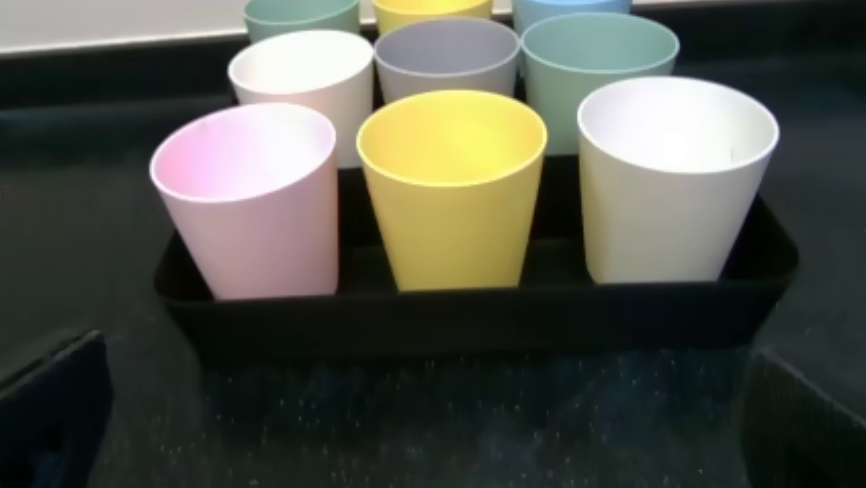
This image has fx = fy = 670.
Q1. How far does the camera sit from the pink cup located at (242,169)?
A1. 11.5 in

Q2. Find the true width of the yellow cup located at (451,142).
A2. 2.6 in

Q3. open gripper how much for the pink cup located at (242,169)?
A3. 2.6 in

